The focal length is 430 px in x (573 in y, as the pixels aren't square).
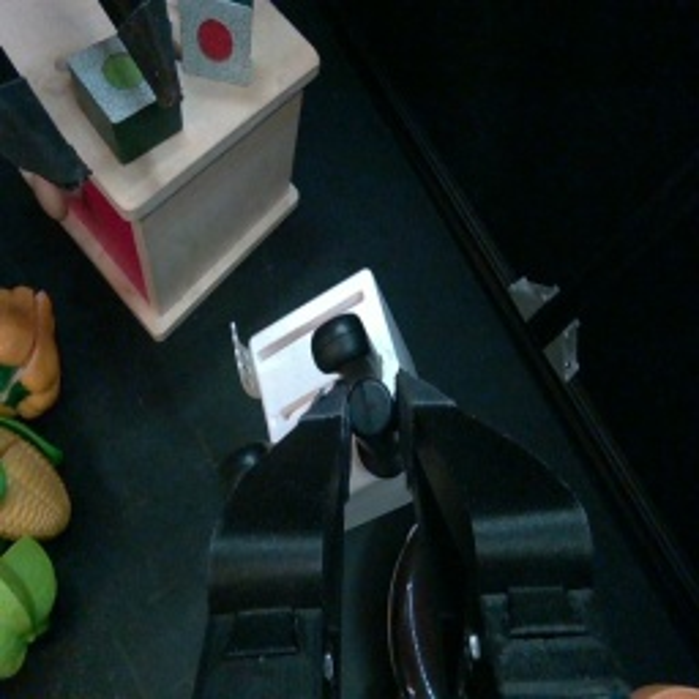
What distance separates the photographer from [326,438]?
0.104 m

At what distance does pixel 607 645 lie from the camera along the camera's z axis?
0.068 m

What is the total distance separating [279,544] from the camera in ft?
0.239

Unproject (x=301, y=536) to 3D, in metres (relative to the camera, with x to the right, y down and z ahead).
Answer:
(-0.008, 0.023, 0.073)

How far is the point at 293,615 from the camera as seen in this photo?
0.072 meters

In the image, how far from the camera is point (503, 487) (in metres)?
0.080

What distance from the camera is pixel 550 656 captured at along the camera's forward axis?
2.59 inches

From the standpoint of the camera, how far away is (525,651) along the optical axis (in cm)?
6.7

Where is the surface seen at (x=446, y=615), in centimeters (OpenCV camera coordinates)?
(2.3, 4.6, 10.2)

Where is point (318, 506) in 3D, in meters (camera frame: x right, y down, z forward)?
(-0.006, 0.021, 0.081)

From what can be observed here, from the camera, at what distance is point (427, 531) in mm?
115

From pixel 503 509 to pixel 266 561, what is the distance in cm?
4.2

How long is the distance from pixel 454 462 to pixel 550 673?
33 mm

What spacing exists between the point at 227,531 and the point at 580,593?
0.199ft

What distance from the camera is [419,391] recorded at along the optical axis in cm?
12.5

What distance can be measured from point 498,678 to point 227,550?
0.152ft
